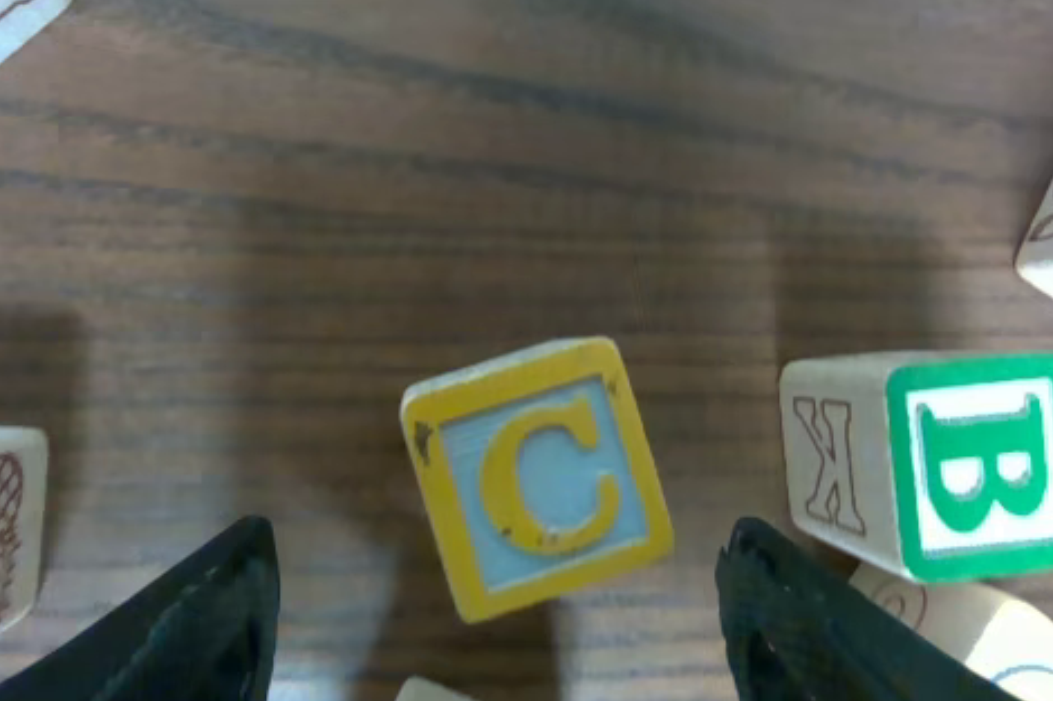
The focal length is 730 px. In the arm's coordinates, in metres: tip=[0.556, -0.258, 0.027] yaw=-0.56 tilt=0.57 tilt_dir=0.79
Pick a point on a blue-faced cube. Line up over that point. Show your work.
Blue-faced cube: pixel (525, 440)
Spot straight below the gripper: (486, 563)
Error right in the picture ≈ 0.004 m
Error up in the picture ≈ 0.017 m
Picture right, in the arm's axes = (cos(yaw), sin(yaw)) = (cos(-0.56), sin(-0.56)) = (0.847, -0.531)
Picture up, in the arm's axes = (-sin(yaw), cos(yaw)) = (0.531, 0.847)
Move = error right * picture right + error up * picture up = 0.004 * (0.847, -0.531) + 0.017 * (0.531, 0.847) = (0.012, 0.012) m
Target = tip + move = (0.556, -0.258) + (0.012, 0.012) = (0.568, -0.246) m
Distance to move = sqrt(0.012^2 + 0.012^2) = 0.017 m
Lined up before moving (within 0.02 m)? 0.017 < 0.02, so yes
